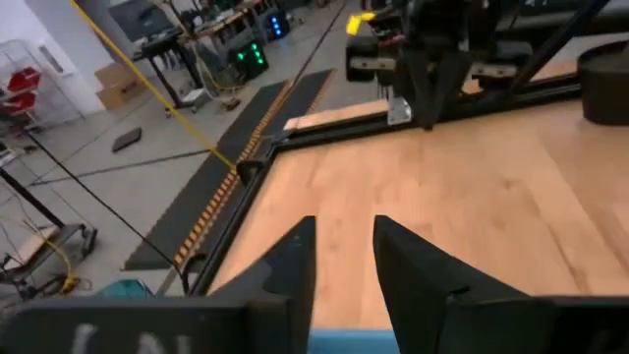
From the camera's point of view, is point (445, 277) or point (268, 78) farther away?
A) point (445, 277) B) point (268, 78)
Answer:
B) point (268, 78)
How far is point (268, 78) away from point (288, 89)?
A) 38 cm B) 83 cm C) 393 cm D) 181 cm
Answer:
B) 83 cm
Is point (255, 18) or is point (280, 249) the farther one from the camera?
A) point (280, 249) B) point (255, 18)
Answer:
B) point (255, 18)
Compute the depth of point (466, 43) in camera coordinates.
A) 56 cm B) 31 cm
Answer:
B) 31 cm
